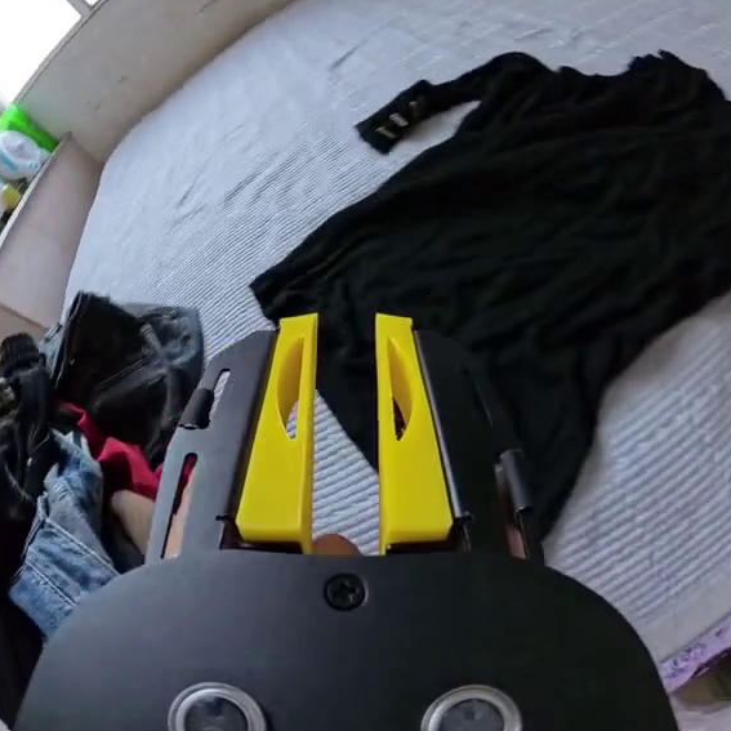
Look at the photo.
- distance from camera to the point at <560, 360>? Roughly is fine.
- 26 cm
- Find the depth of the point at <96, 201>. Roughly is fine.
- 105 cm
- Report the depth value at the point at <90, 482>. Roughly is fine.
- 28 cm
